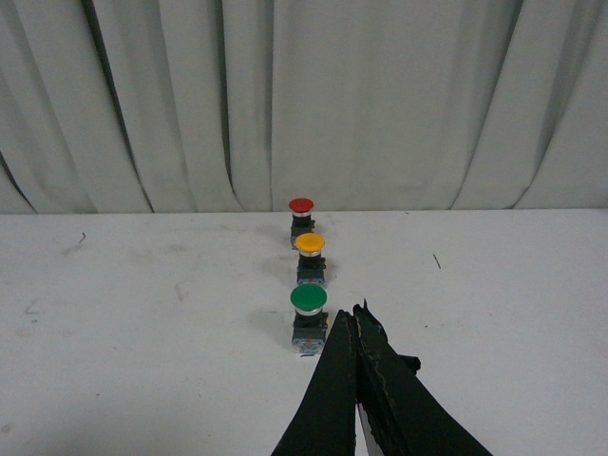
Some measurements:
Q: Which one is closer to the lens, pixel x=303, y=357 or pixel x=485, y=244, in this image?
A: pixel x=303, y=357
Q: Say how far pixel x=428, y=36 is from pixel x=570, y=80. [mm] Just the number.
A: 228
Q: Could you estimate how far pixel x=570, y=80 is from the camera (mm)? Just the number.
A: 553
Q: Estimate how far pixel x=485, y=244 lies from pixel x=282, y=16 in the physical scene. [mm] Just the number.
A: 454
Q: How far does pixel x=234, y=27 lie from the point of view of this shot (mm)? Just the number.
A: 510
Q: Along the viewing direction, how far away is pixel x=220, y=61 (mm)? Just the number.
A: 549
